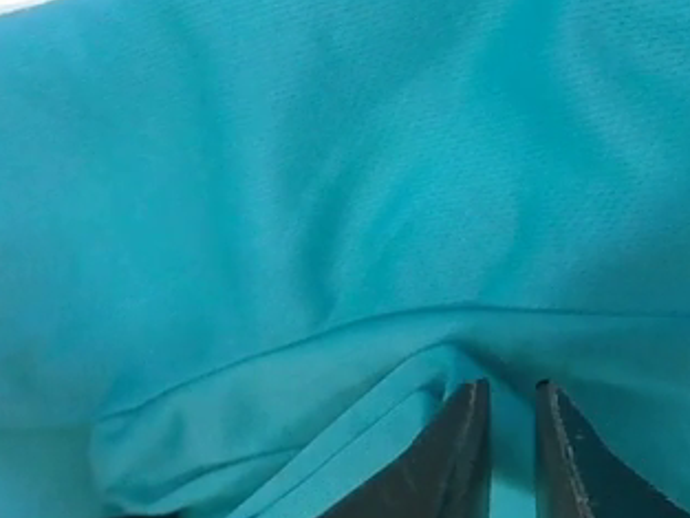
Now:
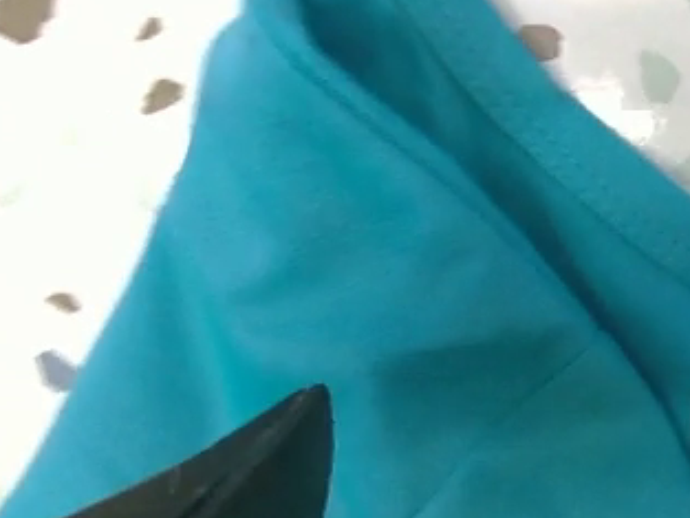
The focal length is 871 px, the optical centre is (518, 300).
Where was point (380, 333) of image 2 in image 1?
out of view
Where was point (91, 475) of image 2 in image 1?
out of view
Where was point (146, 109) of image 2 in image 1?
out of view
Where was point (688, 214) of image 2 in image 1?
out of view
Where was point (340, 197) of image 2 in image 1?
out of view
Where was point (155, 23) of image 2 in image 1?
out of view
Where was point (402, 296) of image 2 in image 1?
out of view
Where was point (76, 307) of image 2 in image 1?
out of view
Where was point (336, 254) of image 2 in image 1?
out of view
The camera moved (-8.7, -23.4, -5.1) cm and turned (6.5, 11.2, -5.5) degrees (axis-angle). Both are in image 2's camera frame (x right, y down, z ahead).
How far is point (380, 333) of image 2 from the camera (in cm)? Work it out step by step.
Same point in image 1: out of view, so can't triangulate
Estimated depth ≈ 17.6 cm
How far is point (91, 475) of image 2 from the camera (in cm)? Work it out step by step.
Same point in image 1: out of view, so can't triangulate
Estimated depth ≈ 19.7 cm
